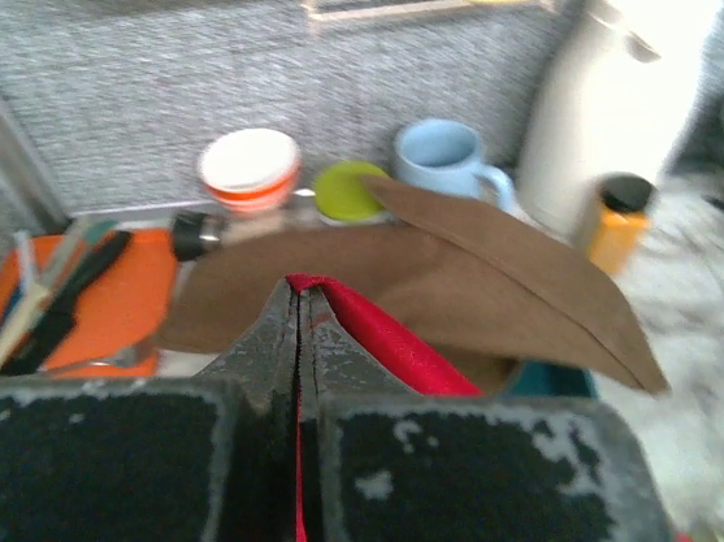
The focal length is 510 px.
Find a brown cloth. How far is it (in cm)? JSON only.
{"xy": [488, 289], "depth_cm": 42.4}
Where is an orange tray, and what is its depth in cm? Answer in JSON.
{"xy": [124, 304], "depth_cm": 56.5}
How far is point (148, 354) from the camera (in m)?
0.516
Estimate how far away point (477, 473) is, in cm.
3.1
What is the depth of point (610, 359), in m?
0.405
